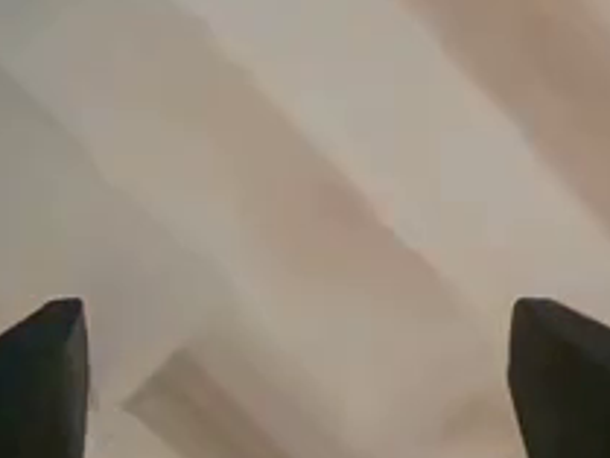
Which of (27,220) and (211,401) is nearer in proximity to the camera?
(27,220)

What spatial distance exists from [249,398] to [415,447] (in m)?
0.057

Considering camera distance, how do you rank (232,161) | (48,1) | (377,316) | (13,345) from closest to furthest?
1. (13,345)
2. (48,1)
3. (232,161)
4. (377,316)

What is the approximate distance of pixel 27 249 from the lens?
0.801ft

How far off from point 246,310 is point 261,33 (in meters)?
0.077

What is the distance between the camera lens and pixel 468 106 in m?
0.267

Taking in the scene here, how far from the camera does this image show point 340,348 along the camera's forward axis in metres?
0.279

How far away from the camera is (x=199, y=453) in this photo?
276 millimetres

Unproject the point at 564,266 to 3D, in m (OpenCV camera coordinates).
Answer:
(0.076, 0.011, 0.292)

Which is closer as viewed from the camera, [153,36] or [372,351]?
[153,36]

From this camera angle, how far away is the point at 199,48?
242 millimetres

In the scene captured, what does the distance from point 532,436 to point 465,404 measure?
7.71 inches

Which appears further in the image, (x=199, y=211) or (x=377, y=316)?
(x=377, y=316)

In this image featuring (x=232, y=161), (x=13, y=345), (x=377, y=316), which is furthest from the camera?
(x=377, y=316)

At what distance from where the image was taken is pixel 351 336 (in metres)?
0.279

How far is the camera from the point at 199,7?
239 mm

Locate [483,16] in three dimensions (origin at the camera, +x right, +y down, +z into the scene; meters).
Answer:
(0.048, -0.058, 0.260)

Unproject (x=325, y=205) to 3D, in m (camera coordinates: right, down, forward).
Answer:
(0.005, -0.007, 0.264)

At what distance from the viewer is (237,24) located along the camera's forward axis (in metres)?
0.243

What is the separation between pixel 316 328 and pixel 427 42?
86mm

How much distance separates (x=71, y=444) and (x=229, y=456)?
0.189 meters

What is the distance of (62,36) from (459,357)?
0.489ft

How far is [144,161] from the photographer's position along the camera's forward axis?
24.6 cm
